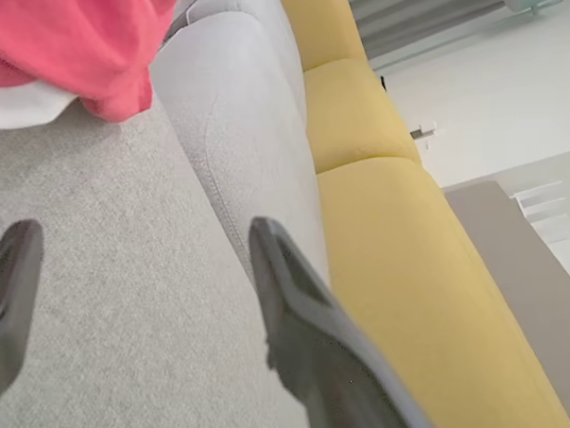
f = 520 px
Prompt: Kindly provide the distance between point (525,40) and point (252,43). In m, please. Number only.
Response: 2.24

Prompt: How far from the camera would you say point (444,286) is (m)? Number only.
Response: 1.19

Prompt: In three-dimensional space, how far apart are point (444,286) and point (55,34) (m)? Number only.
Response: 1.13

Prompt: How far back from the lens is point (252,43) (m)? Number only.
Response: 1.26

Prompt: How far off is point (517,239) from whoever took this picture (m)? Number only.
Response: 1.76

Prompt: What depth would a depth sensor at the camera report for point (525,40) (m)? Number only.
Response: 3.02

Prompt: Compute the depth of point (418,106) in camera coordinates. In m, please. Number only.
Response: 2.79

